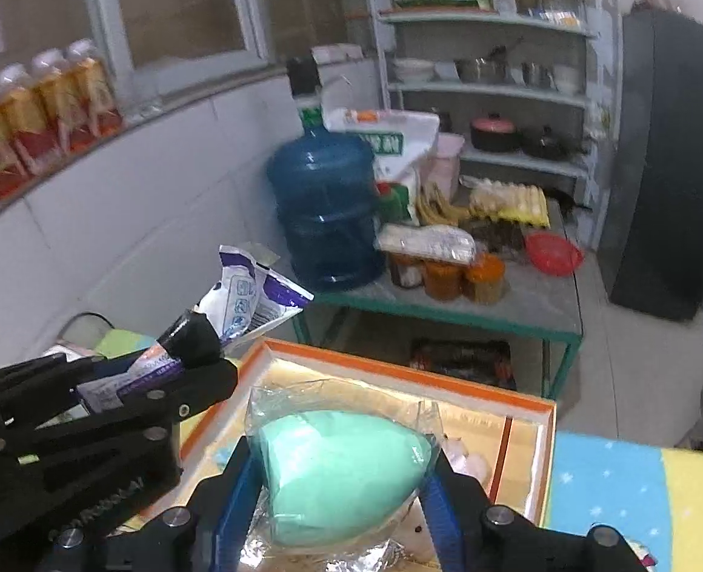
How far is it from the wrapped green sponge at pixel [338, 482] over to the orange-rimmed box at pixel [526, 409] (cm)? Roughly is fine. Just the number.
26
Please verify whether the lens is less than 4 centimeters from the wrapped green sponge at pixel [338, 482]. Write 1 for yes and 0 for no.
0
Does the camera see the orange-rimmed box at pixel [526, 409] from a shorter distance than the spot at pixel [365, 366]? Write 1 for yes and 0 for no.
1
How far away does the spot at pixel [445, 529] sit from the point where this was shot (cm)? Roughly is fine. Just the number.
7
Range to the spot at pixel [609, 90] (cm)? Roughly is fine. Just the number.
133
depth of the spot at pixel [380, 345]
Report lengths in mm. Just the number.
1442
